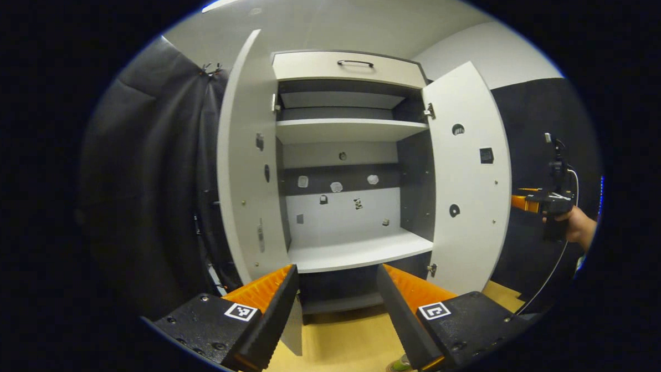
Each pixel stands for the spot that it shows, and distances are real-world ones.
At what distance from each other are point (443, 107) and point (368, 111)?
37.4cm

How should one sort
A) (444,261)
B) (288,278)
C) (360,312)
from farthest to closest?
(360,312) → (444,261) → (288,278)

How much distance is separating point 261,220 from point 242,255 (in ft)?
0.337

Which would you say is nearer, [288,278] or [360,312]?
[288,278]

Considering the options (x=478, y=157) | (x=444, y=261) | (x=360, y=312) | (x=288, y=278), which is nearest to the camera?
(x=288, y=278)

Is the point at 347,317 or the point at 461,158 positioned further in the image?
the point at 347,317

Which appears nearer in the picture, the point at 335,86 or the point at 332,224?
the point at 335,86

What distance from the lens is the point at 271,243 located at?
301 millimetres

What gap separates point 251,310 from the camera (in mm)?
62

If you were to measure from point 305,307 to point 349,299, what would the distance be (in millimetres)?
152

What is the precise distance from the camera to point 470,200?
1.063 ft

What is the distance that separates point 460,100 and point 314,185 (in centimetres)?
59.1

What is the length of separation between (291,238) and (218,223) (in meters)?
0.374

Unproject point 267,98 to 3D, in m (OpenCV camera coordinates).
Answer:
(-0.137, -0.215, 0.326)

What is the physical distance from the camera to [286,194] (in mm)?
662

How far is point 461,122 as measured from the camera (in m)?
0.328

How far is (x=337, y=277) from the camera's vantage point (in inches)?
24.98

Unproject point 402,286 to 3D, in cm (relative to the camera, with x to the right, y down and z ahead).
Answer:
(4.9, 7.9, 9.7)

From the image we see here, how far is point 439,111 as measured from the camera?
0.401m

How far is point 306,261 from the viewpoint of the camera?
472 millimetres

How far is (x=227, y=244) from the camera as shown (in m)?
0.711

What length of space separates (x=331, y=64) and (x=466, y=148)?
46.0cm

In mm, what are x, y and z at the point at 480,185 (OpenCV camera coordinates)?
(334, -4, 292)
